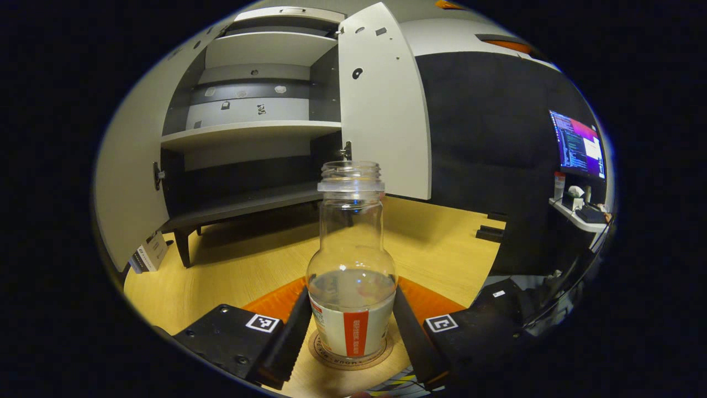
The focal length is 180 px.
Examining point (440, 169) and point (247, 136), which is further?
point (440, 169)

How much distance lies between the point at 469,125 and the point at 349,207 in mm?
1254

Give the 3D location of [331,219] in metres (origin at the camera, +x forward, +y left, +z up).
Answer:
(0.100, 0.011, -0.011)

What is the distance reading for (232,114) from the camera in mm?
440

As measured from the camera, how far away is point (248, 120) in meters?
0.486

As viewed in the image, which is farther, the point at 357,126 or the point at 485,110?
the point at 485,110

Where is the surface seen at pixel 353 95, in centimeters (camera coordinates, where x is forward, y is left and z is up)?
(35.8, -0.5, 29.4)

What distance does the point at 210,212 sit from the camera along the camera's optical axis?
282 mm

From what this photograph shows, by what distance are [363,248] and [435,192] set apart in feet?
3.171

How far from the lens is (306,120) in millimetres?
621

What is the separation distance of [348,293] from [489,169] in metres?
1.332

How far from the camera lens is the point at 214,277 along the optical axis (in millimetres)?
241

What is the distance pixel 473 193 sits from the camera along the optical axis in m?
0.947

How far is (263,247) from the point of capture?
1.266 ft

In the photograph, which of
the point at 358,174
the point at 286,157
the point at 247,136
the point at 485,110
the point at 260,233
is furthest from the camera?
the point at 485,110

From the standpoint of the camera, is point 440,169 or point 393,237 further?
point 440,169

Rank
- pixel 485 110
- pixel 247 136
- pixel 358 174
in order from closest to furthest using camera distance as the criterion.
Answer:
pixel 358 174 < pixel 247 136 < pixel 485 110

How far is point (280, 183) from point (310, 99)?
396 mm

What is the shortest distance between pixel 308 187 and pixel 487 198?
1.182 metres

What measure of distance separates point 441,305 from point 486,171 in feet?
4.152

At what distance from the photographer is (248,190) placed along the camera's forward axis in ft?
1.703

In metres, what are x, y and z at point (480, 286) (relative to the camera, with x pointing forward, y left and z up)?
(0.206, -0.216, -0.160)

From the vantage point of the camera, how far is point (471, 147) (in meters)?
0.900
